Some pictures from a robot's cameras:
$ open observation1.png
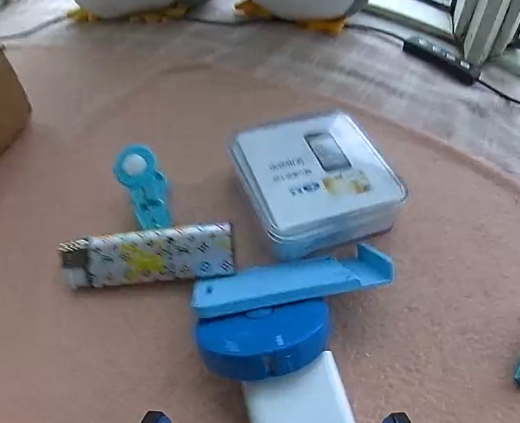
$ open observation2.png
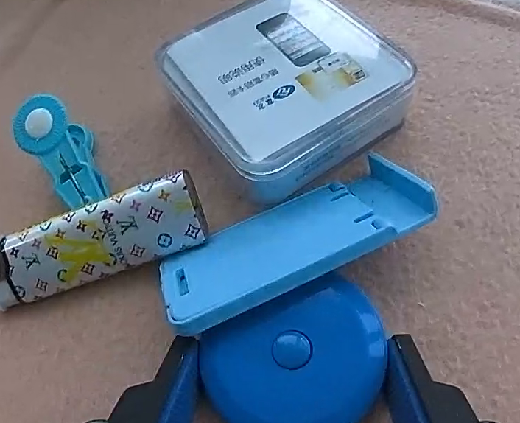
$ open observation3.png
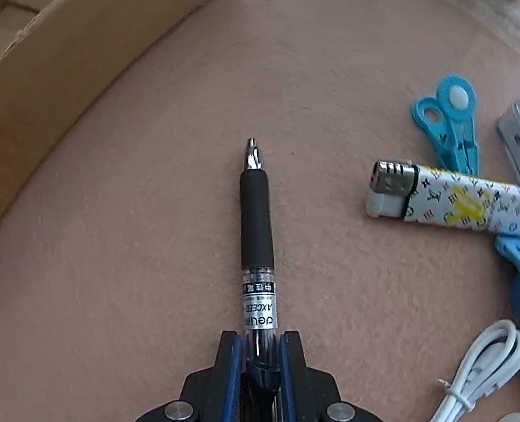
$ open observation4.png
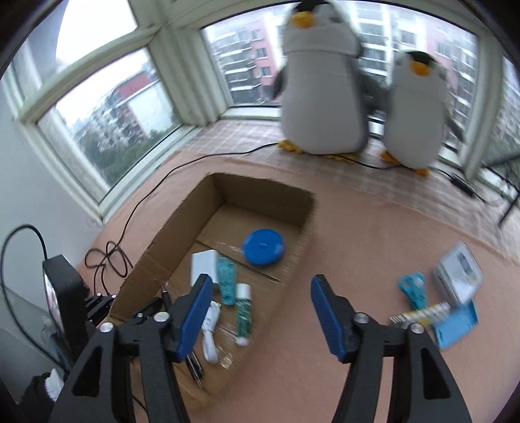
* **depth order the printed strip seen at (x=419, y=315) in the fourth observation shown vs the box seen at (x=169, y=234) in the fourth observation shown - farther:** box
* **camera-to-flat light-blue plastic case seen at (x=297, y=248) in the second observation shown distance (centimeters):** 11.9
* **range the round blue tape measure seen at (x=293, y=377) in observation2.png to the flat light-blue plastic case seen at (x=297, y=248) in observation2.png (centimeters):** 3.4
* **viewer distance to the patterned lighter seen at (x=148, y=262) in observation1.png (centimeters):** 16.3
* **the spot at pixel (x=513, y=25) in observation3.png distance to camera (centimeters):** 20.2
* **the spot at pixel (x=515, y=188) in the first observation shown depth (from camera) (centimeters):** 21.3
